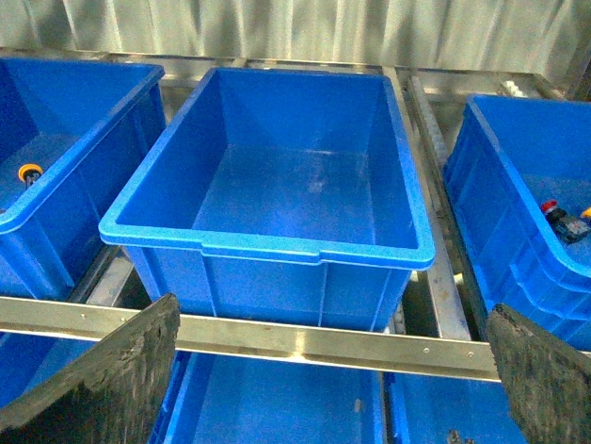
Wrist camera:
Need to know the nearer one: pixel 52,239 or pixel 535,356. Format: JSON
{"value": "pixel 535,356"}
Based on this photo, what's the distance between pixel 220,346 and pixel 52,239 (cm)? Format: JSON
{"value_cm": 25.1}
Pixel 236,291 to pixel 240,294, how far (cm)? Format: JSON
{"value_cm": 0.6}
Pixel 220,346 is less than 100 cm from camera, true? Format: JSON
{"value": true}
Is pixel 405,260 or pixel 240,294 the nearer one? Format: JSON
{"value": "pixel 405,260"}
Compute the depth of pixel 236,291 in camera coordinates. Answer in cm. Format: JSON
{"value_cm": 44.4}
At what distance from the camera does pixel 20,218 appear (cm)? Format: JSON
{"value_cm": 40.2}
